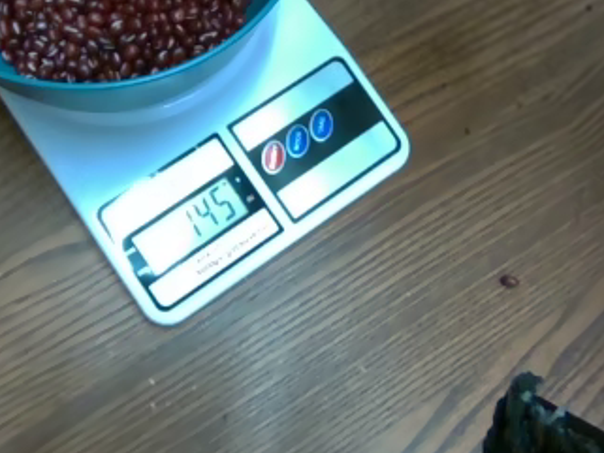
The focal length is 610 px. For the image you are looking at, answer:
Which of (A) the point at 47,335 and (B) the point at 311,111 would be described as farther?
(B) the point at 311,111

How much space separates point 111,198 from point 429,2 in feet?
0.67

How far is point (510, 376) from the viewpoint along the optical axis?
1.010 ft

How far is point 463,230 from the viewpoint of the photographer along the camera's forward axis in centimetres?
31.9

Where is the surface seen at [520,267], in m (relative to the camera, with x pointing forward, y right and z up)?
(0.321, 0.106, -0.020)

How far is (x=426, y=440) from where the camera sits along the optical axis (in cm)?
29.4

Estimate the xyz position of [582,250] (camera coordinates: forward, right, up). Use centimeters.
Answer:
(32.9, 13.8, -1.2)

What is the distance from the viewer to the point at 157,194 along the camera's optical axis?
10.78 inches

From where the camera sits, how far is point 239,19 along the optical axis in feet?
0.86

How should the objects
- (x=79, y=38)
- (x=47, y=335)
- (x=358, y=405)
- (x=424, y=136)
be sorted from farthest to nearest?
(x=424, y=136), (x=358, y=405), (x=47, y=335), (x=79, y=38)

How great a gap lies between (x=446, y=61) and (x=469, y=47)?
16 mm

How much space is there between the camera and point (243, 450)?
277mm

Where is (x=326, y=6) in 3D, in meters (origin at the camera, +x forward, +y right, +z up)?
(0.333, 0.012, 0.120)

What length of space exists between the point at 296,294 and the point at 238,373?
0.151 ft

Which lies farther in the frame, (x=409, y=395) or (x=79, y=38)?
(x=409, y=395)

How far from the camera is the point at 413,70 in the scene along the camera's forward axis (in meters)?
0.33

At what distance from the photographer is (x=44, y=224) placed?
0.921 ft

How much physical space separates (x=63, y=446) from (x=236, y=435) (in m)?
0.08

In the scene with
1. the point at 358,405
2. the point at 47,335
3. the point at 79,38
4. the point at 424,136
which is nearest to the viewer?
the point at 79,38

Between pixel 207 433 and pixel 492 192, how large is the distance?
0.18 m

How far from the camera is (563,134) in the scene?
0.34 m

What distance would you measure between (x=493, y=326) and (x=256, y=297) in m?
0.12

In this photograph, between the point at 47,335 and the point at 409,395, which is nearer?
the point at 47,335
